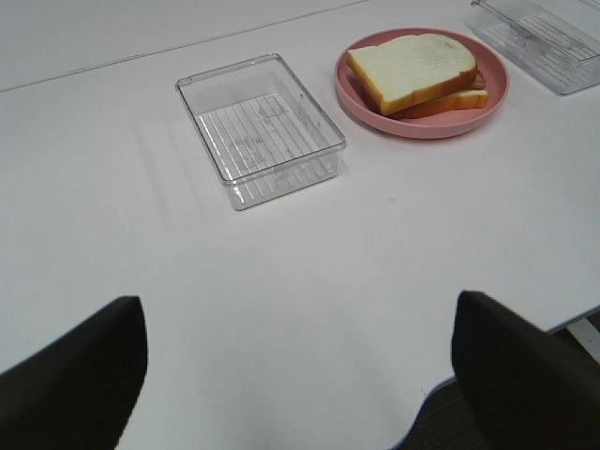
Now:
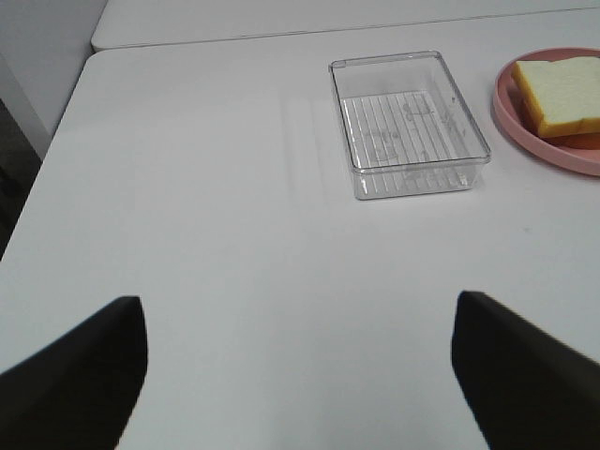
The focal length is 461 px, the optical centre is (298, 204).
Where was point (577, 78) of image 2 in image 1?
[401, 56]
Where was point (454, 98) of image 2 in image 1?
[302, 95]
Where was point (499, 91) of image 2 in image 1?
[340, 80]
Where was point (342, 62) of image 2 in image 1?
[188, 79]
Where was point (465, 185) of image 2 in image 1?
[331, 172]
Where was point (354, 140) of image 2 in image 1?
[220, 153]
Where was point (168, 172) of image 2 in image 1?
[22, 232]
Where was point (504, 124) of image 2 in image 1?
[351, 109]
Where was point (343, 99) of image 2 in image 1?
[198, 115]
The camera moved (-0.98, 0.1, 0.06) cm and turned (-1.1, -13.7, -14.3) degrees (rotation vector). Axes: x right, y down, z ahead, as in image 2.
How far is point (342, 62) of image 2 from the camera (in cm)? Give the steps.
Same point in image 1: (188, 79)
Lens distortion: small
Corrected for the turn = (188, 79) rotated by (1.1, 13.7, 14.3) degrees = (333, 63)
Shift in x = 333 - 342 = -9 px, too small to triangulate
Estimated depth ≈ 55.8 cm
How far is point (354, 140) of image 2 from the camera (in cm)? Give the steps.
Same point in image 1: (220, 153)
Lens distortion: small
Corrected for the turn = (220, 153) rotated by (1.1, 13.7, 14.3) degrees = (346, 141)
Shift in x = 346 - 354 = -8 px, too small to triangulate
Estimated depth ≈ 53.8 cm
